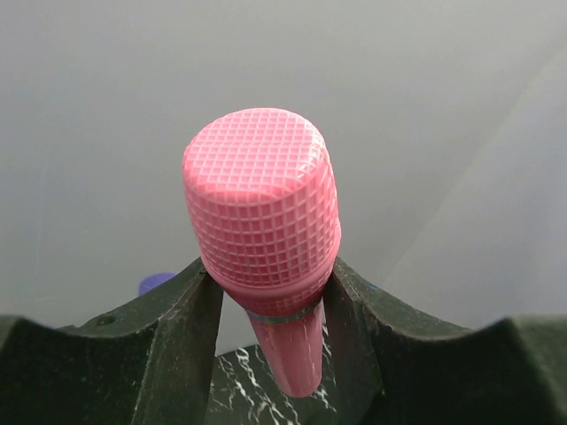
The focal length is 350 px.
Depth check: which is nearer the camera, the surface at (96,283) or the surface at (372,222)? The surface at (96,283)
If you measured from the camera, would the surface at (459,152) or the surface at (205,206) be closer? The surface at (205,206)
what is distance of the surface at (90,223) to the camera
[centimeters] 40.1 centimeters
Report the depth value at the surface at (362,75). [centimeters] 48.5 centimeters
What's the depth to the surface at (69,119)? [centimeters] 32.6 centimeters
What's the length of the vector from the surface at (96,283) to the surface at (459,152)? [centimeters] 73.4 centimeters
